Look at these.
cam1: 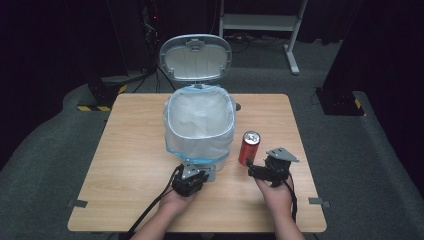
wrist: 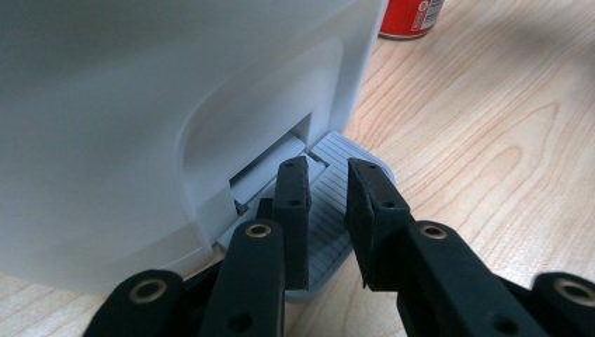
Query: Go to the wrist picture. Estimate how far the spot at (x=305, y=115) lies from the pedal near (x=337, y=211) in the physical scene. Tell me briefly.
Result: The distance of the pedal near (x=337, y=211) from the spot at (x=305, y=115) is about 3.6 cm.
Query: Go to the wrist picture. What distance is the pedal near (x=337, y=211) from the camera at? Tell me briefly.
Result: Seen from the camera, the pedal near (x=337, y=211) lies at a depth of 10.3 cm.
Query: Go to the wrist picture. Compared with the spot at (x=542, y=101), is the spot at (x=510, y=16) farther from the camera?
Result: Yes.
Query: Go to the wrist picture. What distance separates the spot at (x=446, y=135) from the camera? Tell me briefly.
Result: The spot at (x=446, y=135) sits 15.2 cm from the camera.
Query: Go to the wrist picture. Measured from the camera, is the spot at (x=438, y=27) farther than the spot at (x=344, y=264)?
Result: Yes.
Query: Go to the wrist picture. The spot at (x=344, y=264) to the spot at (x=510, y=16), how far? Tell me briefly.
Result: Measured in 3D, the distance from the spot at (x=344, y=264) to the spot at (x=510, y=16) is 24.0 cm.
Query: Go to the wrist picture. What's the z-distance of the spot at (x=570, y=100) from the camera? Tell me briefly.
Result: The spot at (x=570, y=100) is at a depth of 17.2 cm.
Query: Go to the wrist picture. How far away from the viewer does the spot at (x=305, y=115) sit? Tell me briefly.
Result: The spot at (x=305, y=115) appears at a camera distance of 11.0 cm.
